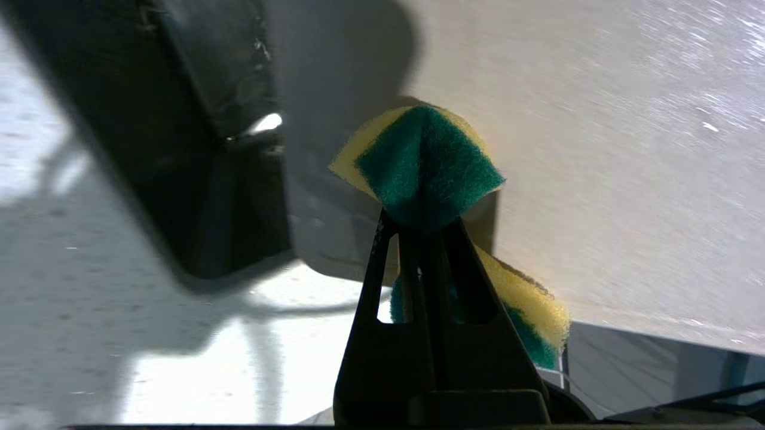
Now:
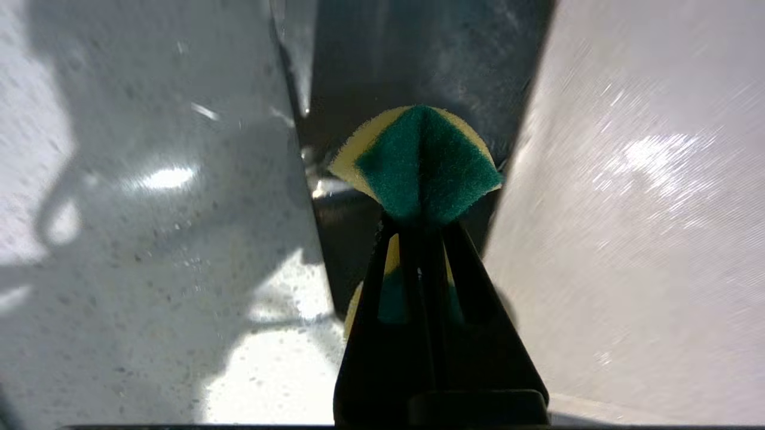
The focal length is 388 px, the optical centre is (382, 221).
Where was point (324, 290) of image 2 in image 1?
[149, 258]
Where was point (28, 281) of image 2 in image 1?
out of view
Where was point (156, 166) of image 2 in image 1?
out of view
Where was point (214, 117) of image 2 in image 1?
out of view
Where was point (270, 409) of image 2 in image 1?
[132, 401]
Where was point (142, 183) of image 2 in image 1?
out of view
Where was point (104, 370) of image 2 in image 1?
out of view
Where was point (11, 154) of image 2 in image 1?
out of view
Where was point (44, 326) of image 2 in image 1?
out of view
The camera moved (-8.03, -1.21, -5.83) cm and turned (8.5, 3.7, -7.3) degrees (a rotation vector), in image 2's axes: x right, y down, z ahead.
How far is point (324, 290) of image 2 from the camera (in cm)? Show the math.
In image 1: (149, 258)
Lens distortion: small
Corrected for the turn = (149, 258) rotated by (-8.5, -3.7, 7.3) degrees = (101, 286)
Parallax in x = 101 − 324 = -223 px
Pixels from centre = 101 − 382 = -281 px
Depth = (focal length × move right − pixels from centre × move ahead) ÷ parallax = (388 × (-8.03) − (-281) × (-5.83)) ÷ (-223) = (-3115.64 − 1638.23) ÷ (-223) = -4753.87 ÷ (-223) = 21.3 cm
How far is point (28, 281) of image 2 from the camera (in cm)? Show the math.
In image 1: out of view, so can't triangulate
Estimated depth ≈ 16.9 cm
